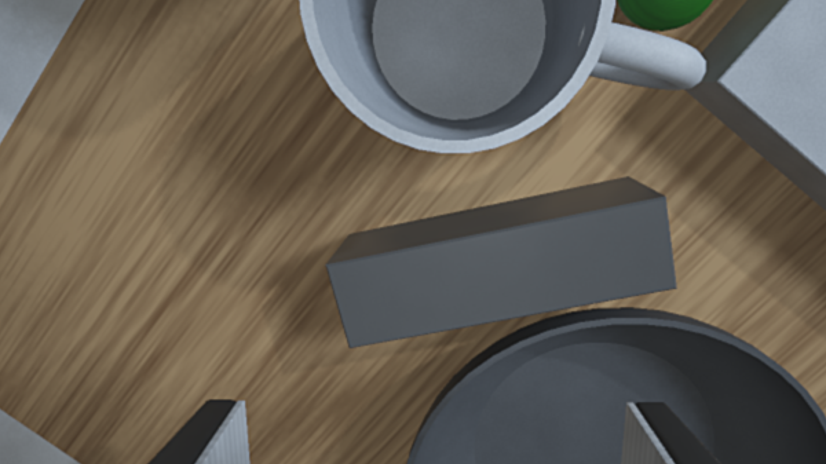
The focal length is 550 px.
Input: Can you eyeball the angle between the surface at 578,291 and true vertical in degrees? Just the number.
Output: 90
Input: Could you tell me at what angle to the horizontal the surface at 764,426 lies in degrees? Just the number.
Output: 48
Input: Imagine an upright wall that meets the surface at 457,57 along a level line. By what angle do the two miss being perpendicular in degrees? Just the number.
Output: 0
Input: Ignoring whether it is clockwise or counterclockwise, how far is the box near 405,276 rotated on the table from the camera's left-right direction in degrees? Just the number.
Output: 13
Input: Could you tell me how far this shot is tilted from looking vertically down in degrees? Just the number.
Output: 16
